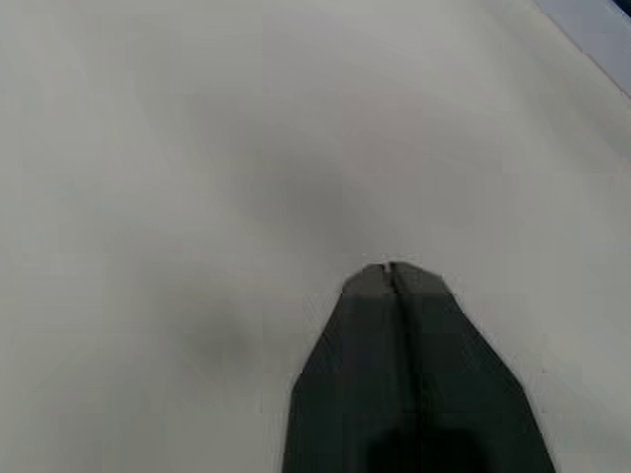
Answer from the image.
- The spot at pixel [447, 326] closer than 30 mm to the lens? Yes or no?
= No
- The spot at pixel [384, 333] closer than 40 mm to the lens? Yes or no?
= No
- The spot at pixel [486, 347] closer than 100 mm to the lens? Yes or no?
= Yes
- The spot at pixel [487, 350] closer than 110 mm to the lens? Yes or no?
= Yes
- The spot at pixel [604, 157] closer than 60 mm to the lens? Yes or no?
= No
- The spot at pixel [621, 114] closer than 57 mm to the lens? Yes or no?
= No
